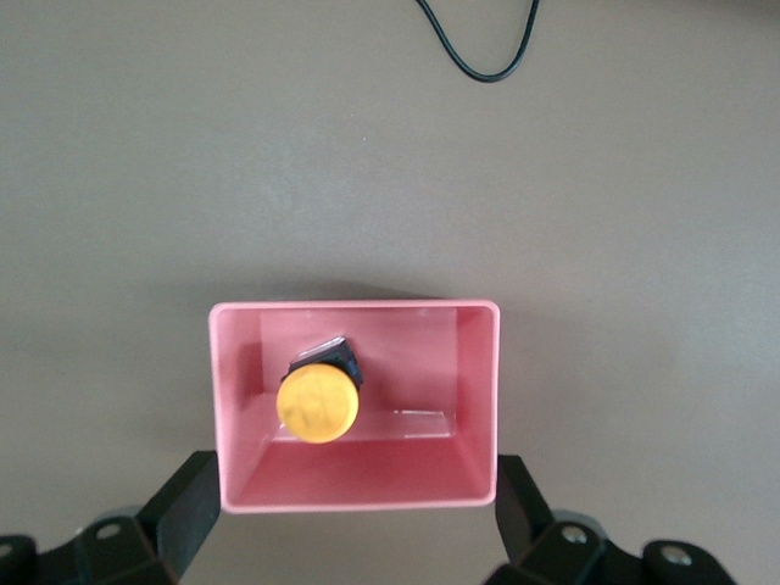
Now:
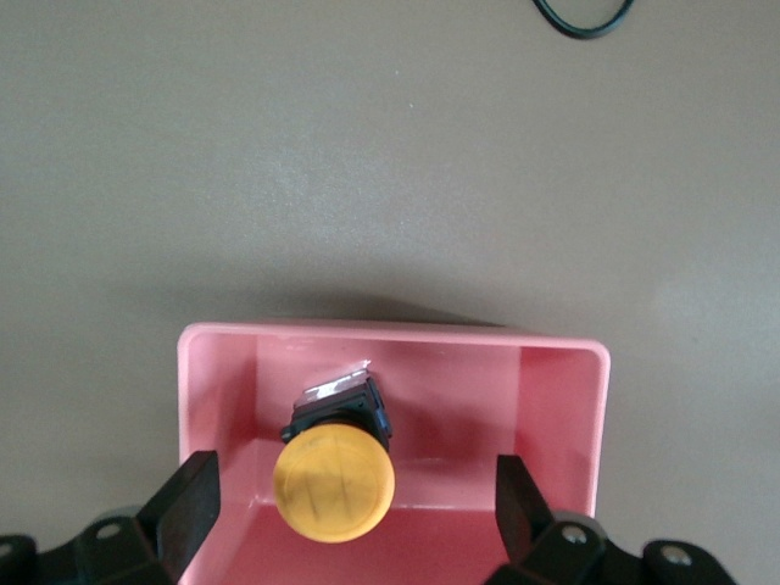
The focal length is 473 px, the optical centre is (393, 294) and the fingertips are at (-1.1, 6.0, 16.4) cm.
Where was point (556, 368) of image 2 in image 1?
[472, 324]
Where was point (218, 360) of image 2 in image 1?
[236, 330]
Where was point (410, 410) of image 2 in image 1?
[377, 364]
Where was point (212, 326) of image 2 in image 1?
[232, 304]
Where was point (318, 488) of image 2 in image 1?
[307, 405]
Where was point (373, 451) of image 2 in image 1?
[342, 380]
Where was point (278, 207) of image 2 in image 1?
[270, 220]
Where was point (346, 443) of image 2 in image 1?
[324, 375]
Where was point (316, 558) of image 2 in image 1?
[312, 471]
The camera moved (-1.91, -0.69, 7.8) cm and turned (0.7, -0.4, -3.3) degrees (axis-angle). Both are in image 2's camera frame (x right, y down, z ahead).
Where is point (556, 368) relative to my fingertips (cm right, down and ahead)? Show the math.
Same point in image 1: (472, 324)
Lens distortion: small
Corrected for the turn = (472, 324) rotated by (-0.7, 0.4, 3.3) degrees = (473, 334)
Disparity in x = 473 - 556 = -83 px
Pixels from centre = 473 - 393 = 80 px
Depth = (focal length · move right - pixels from centre · move ahead) / disparity = (473 · (-1.91) - 80 · 7.8) / (-83) = (-903.43 - 624) / (-83) = -1527.43 / (-83) = 18.4 cm
Right of the camera = (x - centre x) · depth / focal length = (556 - 393) · 18.4 / 473 = 6.3 cm
Down from the camera = (y - centre y) · depth / focal length = (368 - 294) · 18.4 / 473 = 2.9 cm
From the fingertips = (right, down, depth) - fingertips = (6.3, 2.9, 18.4) - (-1.1, 6.0, 16.4) = (7.4, -3.1, 2.0) cm
Would closing now pinch that exact spot? no
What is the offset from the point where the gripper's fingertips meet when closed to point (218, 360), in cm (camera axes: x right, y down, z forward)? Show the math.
Same point in image 1: (236, 330)
Lens distortion: small
Corrected for the turn = (236, 330) rotated by (-0.7, 0.4, 3.3) degrees = (238, 327)
Disparity in y = 327 - 360 = -33 px
Pixels from centre = 327 - 294 = 33 px
Depth = (focal length · move down - pixels from centre · move ahead) / disparity = (473 · (-0.69) - 33 · 7.8) / (-33) = (-326.37 - 257.4) / (-33) = -583.77 / (-33) = 17.7 cm
Right of the camera = (x - centre x) · depth / focal length = (218 - 393) · 17.7 / 473 = -6.5 cm
Down from the camera = (y - centre y) · depth / focal length = (360 - 294) · 17.7 / 473 = 2.5 cm
From the fingertips = (right, down, depth) - fingertips = (-6.5, 2.5, 17.7) - (-1.1, 6.0, 16.4) = (-5.4, -3.5, 1.3) cm
Would closing now pinch that exact spot? no
